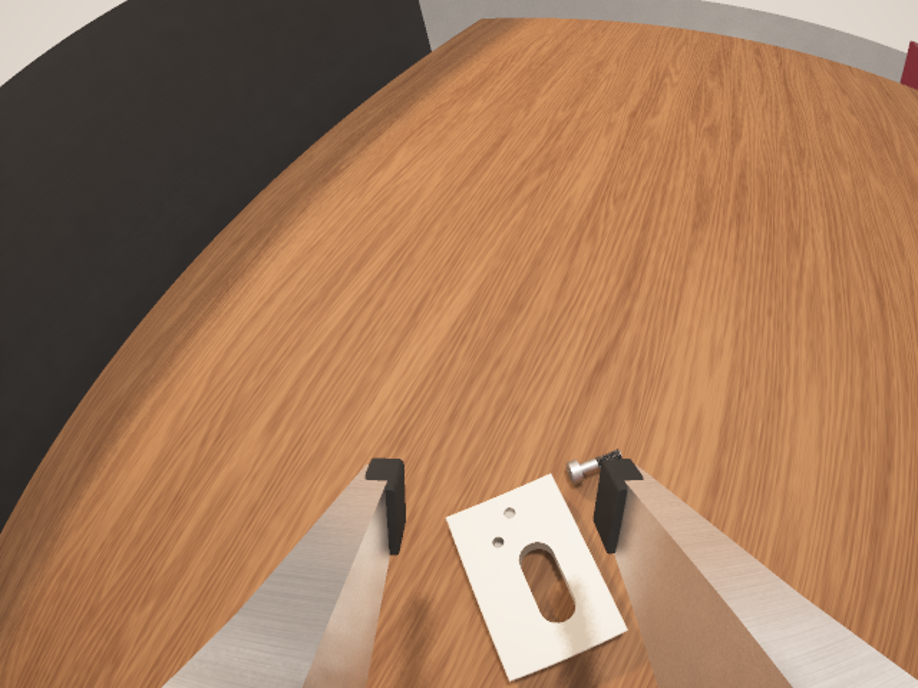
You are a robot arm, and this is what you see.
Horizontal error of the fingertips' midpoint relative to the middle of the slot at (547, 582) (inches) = 0.5in
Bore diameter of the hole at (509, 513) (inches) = 0.2in
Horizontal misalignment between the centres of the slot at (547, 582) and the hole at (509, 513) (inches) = 1.4in
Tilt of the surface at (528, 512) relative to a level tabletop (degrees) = 0°
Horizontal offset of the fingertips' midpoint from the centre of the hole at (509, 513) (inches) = 0.9in
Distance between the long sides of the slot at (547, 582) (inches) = 0.6in
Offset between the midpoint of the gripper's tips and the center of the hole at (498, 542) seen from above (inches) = 0.6in
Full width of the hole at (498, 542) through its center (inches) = 0.2in
